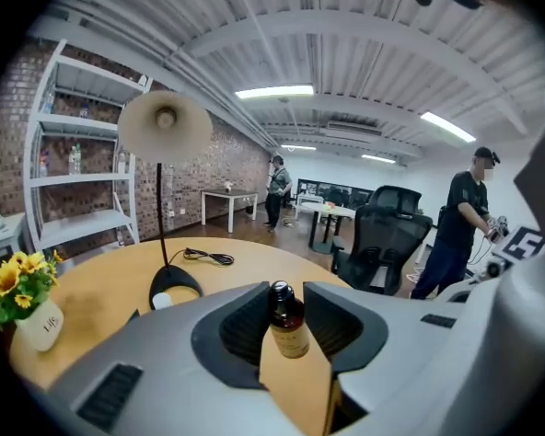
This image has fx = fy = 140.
Tell me which of the small brown bottle at <284, 319> and the spot at <313, 154> is more distant from the lens. the spot at <313, 154>
Which of the spot at <326, 128> and the spot at <305, 106> is at the greater distance from the camera? the spot at <326, 128>
Length of the straight line joining the small brown bottle at <284, 319> and the spot at <304, 240> (meters)? roughly 2.78 meters
So how much further back is the spot at <388, 180> than the spot at <330, 238>, then (meters)? roughly 1.18 meters
6 meters — is the spot at <252, 105> closer than that to the camera? yep
What's the depth of the spot at <304, 240> in this frame (meters)? roughly 2.78 meters
